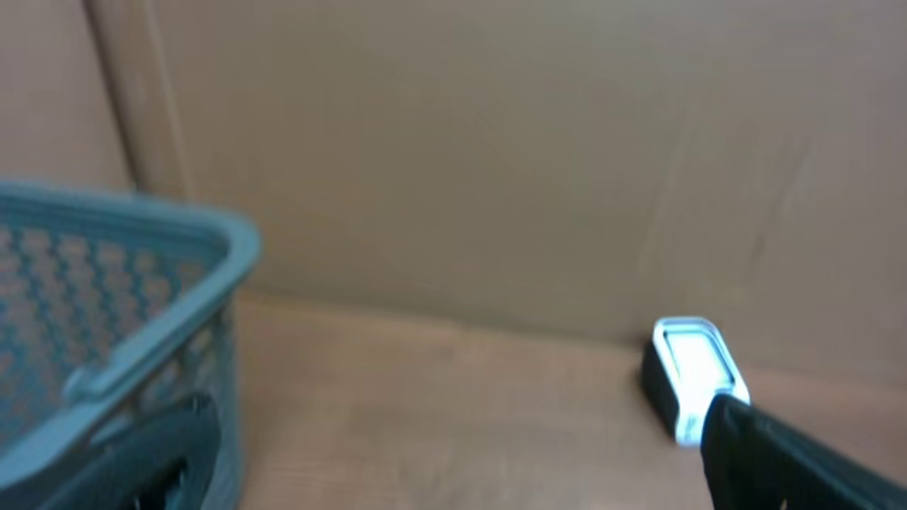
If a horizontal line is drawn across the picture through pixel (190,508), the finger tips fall above it.
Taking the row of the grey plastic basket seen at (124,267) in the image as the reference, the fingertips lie below it.
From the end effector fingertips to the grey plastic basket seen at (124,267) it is 0.377 meters.
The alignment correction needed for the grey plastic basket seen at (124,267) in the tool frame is 0.265 meters to the left and 0.096 meters down.
